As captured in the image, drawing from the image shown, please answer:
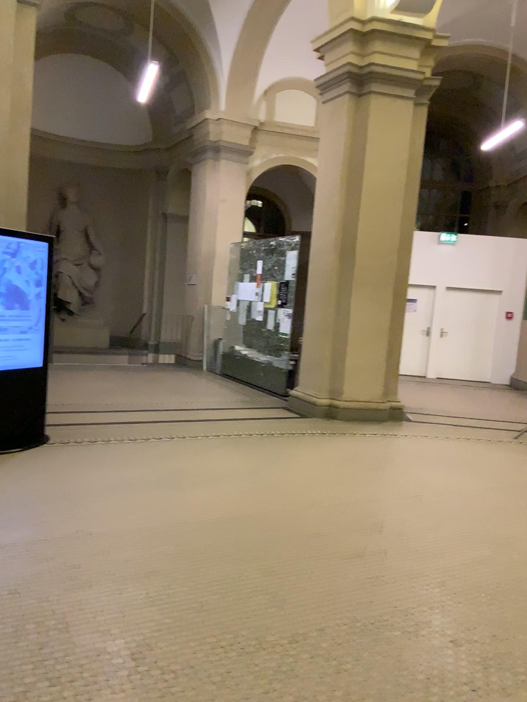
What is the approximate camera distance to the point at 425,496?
171 inches

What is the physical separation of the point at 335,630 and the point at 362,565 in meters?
0.68

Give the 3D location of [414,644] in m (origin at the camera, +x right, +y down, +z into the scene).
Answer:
(0.64, 1.27, 2.45)

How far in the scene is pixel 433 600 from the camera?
9.28ft

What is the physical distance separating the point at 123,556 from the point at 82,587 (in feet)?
1.13

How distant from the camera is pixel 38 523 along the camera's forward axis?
3357mm

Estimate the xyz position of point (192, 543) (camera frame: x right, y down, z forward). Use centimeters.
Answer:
(-39, 112, 325)

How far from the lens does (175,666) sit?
221 centimetres

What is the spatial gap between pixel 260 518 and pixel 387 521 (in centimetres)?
84

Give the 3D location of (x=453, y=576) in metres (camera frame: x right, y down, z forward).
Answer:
(1.02, 1.24, 3.11)

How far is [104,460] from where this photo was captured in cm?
460

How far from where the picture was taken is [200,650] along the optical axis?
2.31m

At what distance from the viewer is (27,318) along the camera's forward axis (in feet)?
16.3

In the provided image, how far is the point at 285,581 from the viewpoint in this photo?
2904mm

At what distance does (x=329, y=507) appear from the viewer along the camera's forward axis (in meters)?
3.98
